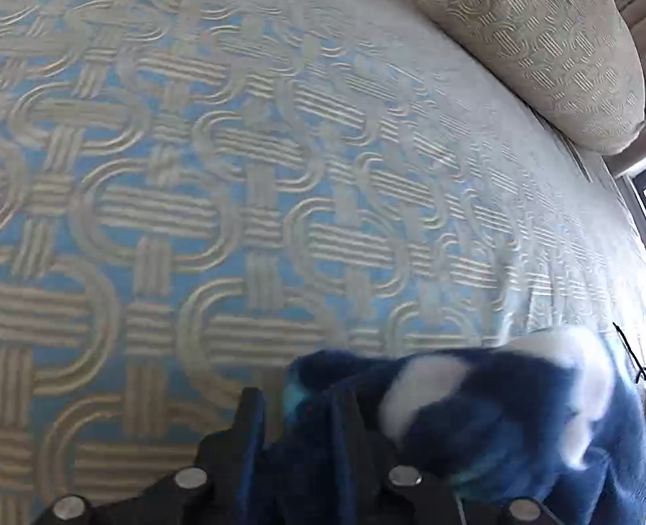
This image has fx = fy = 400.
Query: the depth at the large beige pillow seen at (530, 8)?
Result: About 57.0 cm
Query: Work out how far point (530, 150) is from the camera's viewpoint.
Result: About 59.1 cm
Query: From where the camera is, is the pants seen at (497, 412) the more distant one compared to the patterned bedspread seen at (55, 217)? (Y/N)
Result: N
Query: distance point (408, 278) and the pants seen at (497, 412)
Result: About 16.2 cm
Query: Find the depth of point (270, 354).
Result: About 20.0 cm
